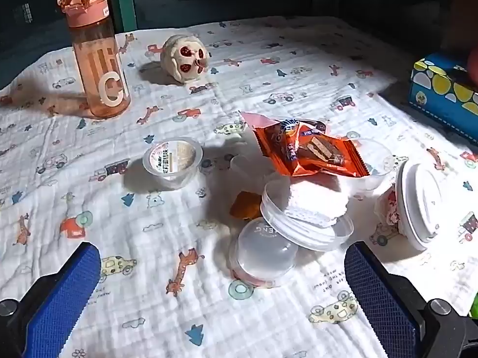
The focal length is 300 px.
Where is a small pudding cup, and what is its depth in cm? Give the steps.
Position in the image: (172, 163)
Opposite edges: (153, 180), (193, 140)
Span in pixels = √((193 - 153)² + (180 - 140)²) = 57 px
Actual span ≈ 6.8 cm
Depth = focal length × actual span / span in pixels = 300 × 6.8 / 57 = 35.8 cm
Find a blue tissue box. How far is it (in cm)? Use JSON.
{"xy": [467, 107], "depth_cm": 34.4}
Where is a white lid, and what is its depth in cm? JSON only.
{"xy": [419, 202], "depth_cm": 22.7}
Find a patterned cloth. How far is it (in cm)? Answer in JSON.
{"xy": [172, 341], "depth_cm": 21.4}
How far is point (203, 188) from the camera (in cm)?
34.7
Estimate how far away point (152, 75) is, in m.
0.575
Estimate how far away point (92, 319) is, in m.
0.228
